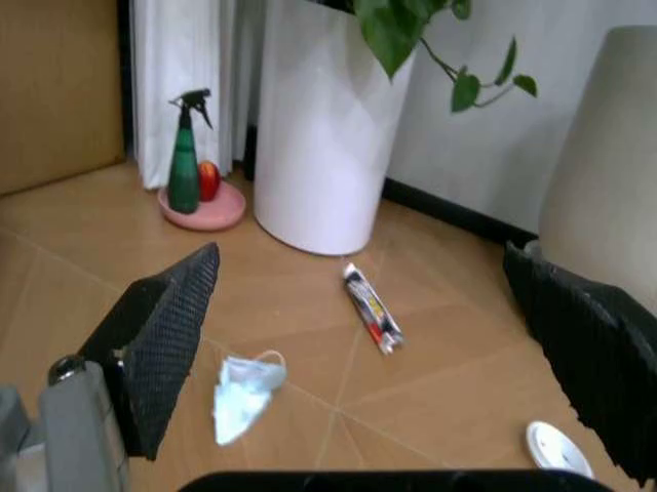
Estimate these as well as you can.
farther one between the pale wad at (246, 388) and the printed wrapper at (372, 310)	the printed wrapper
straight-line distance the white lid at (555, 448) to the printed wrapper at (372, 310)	34 cm
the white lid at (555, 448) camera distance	53 cm
